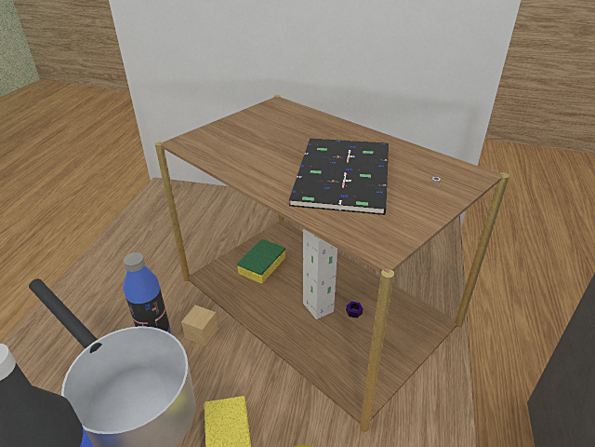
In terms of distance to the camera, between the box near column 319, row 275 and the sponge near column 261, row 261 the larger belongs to the sponge.
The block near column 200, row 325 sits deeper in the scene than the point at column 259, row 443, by 11.5 centimeters.
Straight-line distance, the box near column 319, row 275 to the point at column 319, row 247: 6.0 centimeters.
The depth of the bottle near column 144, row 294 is 70.2 centimeters.
